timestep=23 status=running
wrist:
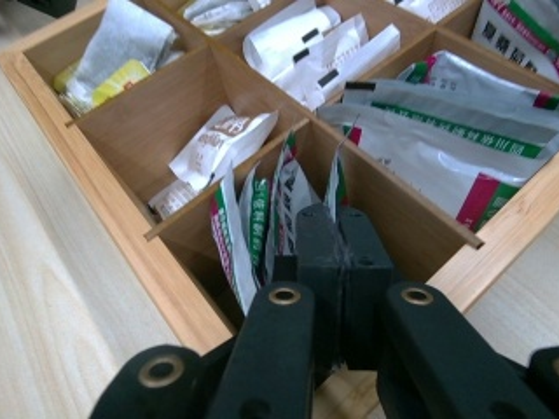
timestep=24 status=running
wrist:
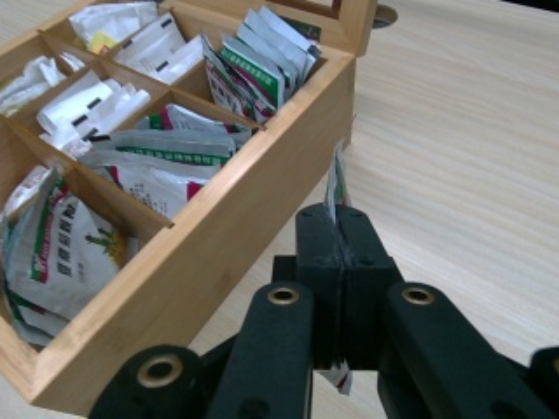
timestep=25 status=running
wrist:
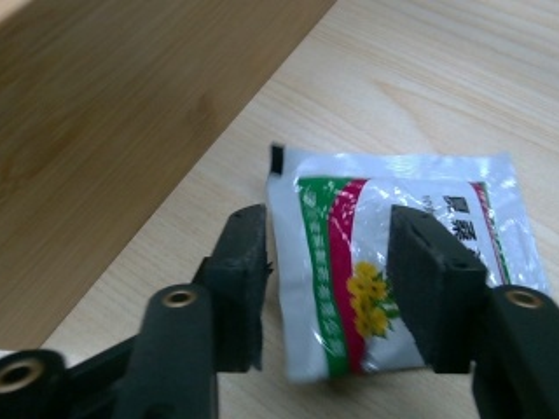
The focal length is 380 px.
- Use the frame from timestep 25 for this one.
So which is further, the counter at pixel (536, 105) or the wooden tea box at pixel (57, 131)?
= counter
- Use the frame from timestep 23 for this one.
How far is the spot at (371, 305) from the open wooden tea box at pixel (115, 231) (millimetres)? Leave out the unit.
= 88
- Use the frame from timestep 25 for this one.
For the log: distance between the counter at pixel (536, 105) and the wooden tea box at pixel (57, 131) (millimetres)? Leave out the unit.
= 160
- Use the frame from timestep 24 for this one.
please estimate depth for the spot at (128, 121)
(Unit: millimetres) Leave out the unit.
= 213
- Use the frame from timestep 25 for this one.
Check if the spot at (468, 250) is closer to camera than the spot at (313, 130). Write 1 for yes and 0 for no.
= 1
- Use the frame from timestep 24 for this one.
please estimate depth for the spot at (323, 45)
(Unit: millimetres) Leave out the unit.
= 238
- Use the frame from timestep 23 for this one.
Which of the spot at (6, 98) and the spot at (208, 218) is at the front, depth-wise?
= spot at (208, 218)
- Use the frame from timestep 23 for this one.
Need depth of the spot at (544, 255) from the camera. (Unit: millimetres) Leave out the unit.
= 173
